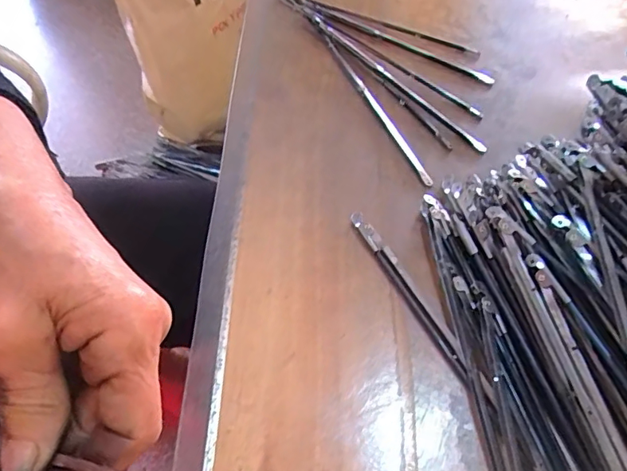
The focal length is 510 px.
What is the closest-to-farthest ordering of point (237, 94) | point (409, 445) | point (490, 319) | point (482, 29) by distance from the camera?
point (409, 445) < point (490, 319) < point (237, 94) < point (482, 29)

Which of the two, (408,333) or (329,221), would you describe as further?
(329,221)

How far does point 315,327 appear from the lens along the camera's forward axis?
0.823 ft

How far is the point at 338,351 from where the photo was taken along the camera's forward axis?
0.24 metres

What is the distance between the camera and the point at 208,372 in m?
0.24

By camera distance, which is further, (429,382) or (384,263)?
(384,263)

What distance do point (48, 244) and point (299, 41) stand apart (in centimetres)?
28.1

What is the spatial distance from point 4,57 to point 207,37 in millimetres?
698

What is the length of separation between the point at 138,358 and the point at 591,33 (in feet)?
1.32

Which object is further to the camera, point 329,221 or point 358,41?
point 358,41

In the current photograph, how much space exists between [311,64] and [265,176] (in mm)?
112

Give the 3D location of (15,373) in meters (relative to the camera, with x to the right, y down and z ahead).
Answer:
(-0.103, 0.048, 0.177)

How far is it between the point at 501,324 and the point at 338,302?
7.9 centimetres

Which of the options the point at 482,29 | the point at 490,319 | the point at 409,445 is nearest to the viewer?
the point at 409,445

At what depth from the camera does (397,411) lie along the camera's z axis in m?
0.23

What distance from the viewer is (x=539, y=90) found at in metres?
0.36

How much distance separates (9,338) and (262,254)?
5.25 inches

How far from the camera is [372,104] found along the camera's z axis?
347 mm

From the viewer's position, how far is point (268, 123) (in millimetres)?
349

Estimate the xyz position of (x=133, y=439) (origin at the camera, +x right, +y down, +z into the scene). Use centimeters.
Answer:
(-6.4, 7.3, 18.1)

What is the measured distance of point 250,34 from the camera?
40.9 cm

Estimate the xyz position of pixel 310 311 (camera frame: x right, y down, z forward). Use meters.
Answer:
(-0.002, 0.038, 0.257)

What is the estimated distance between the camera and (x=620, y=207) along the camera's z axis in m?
0.22
